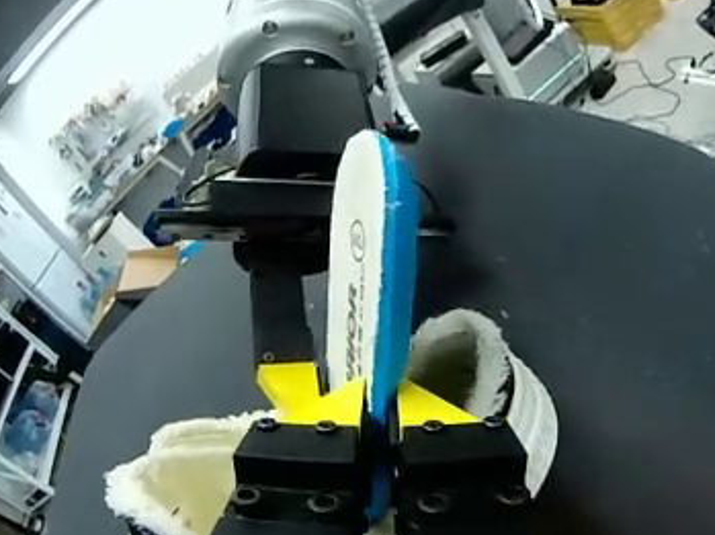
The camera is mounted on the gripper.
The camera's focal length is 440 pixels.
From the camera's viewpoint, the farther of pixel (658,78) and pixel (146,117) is pixel (146,117).
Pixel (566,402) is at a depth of 0.16m.
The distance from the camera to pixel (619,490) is 0.12m.
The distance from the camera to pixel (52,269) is 3.42m.
